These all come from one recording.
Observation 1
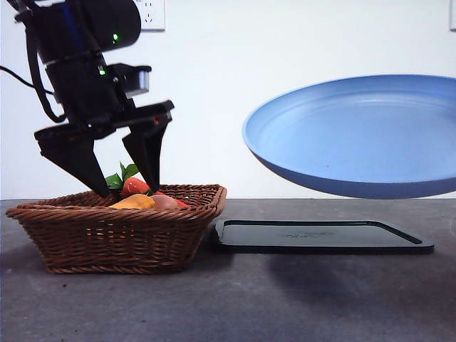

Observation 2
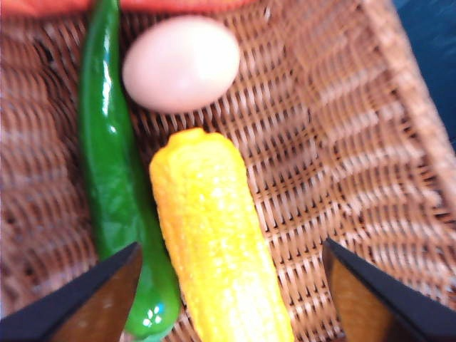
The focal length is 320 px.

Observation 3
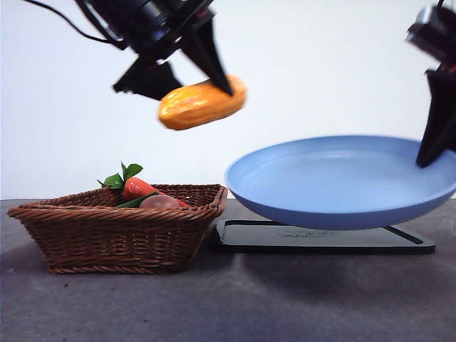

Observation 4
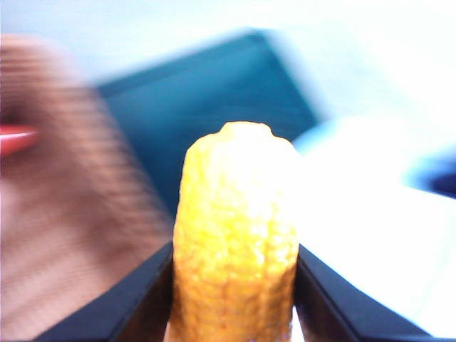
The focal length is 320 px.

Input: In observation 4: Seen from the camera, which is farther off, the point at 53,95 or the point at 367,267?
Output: Checking the point at 53,95 against the point at 367,267, the farther from the camera turns out to be the point at 367,267.
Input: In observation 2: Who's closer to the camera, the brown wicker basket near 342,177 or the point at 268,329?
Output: Comparing the brown wicker basket near 342,177 with the point at 268,329, the nearer to the camera is the point at 268,329.
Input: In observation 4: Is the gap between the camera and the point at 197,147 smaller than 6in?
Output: Yes
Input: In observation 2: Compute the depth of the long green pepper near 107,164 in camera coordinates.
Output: The range from the camera to the long green pepper near 107,164 is 6.2in.
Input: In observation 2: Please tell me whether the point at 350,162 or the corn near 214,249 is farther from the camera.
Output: Comparing how far the point at 350,162 and the corn near 214,249 are from the camera, the farther is the point at 350,162.
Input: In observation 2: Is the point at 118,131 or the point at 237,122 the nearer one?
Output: Comparing the point at 118,131 with the point at 237,122, the nearer to the camera is the point at 118,131.
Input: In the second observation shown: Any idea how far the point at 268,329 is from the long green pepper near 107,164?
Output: The straight-line distance between the point at 268,329 and the long green pepper near 107,164 is 4.2in.
